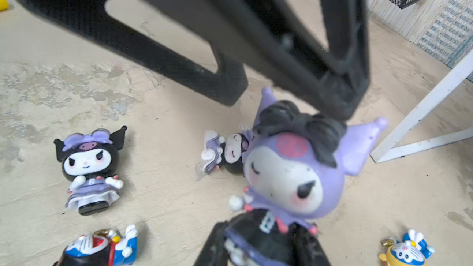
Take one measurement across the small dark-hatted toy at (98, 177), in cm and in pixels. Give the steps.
Actual span ≈ 5.6 cm
Opposite edges: (90, 133), (104, 210)
Span in the image = √((104 - 90)² + (210 - 133)²) = 78 px
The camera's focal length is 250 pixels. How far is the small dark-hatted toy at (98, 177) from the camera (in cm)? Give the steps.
Distance from the camera = focal length · actual span / span in the image = 250 · 5.6 / 78 = 17.9 cm
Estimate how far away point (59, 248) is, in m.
0.172
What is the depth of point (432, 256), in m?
0.233
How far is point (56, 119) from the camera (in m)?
0.232
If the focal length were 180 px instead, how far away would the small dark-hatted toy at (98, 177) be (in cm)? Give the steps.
Distance from the camera = focal length · actual span / span in the image = 180 · 5.6 / 78 = 12.9 cm
